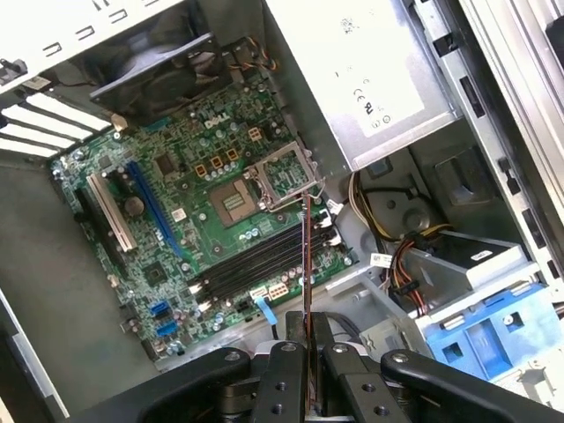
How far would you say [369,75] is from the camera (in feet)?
0.731

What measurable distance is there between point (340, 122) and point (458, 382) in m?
0.169

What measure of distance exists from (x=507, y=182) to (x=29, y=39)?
0.305 m

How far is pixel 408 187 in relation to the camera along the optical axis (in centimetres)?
37.9

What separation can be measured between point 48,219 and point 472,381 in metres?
0.371

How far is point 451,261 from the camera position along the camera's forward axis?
0.844 feet

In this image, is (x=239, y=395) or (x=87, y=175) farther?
(x=87, y=175)

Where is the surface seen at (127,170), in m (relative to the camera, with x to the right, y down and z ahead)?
(-0.162, -0.047, 0.360)

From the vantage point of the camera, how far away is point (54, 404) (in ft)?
0.729

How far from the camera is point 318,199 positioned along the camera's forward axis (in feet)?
1.210

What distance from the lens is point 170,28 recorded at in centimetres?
22.4

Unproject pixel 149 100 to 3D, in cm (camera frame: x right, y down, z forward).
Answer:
(-10.4, -9.0, 27.1)

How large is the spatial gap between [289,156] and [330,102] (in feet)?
0.474

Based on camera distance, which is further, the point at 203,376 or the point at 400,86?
the point at 400,86

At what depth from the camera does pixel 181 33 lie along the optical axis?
0.743 ft

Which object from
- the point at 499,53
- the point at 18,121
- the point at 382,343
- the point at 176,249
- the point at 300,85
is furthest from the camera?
the point at 176,249

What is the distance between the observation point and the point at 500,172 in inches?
8.55

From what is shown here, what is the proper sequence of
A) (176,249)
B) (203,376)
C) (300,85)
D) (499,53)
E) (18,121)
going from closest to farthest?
(203,376)
(499,53)
(300,85)
(18,121)
(176,249)

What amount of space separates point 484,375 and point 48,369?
0.997 feet

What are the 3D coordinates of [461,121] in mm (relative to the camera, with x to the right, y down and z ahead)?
(121, -64, 234)

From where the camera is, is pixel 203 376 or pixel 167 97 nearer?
pixel 203 376

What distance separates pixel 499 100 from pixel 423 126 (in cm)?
4.5

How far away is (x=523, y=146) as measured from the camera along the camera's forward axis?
0.210 m
